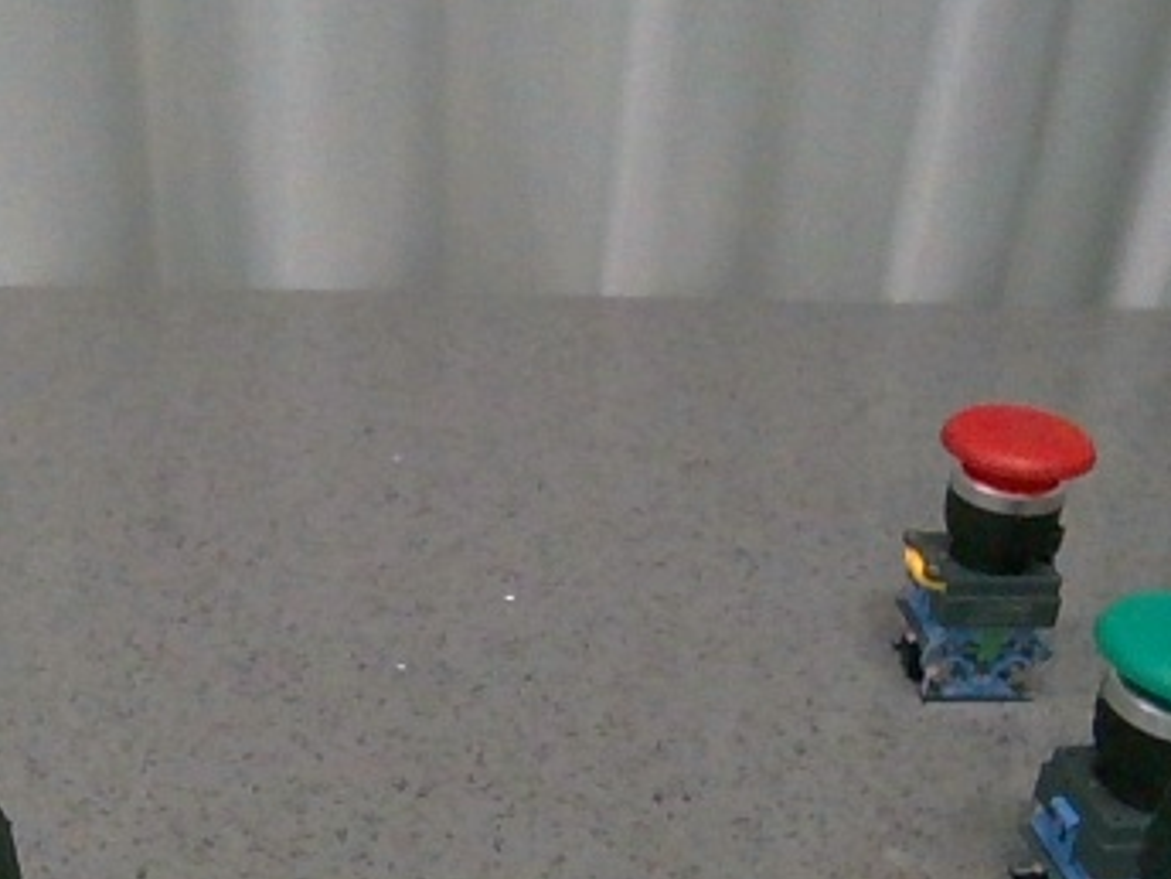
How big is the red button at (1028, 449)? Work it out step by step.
True size ~ 3.7 cm
Opposite edges: (948, 449), (1094, 449)
Size in the image = 1094 - 948 = 146 px
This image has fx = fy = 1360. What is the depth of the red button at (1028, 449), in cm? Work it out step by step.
Depth = focal length * true size / size in the image = 1360 * 3.7 / 146 = 34.5 cm
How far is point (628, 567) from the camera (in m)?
0.445
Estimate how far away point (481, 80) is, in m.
0.656
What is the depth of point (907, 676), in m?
0.393
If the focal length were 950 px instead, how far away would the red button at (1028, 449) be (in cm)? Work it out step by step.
Depth = focal length * true size / size in the image = 950 * 3.7 / 146 = 24.1 cm
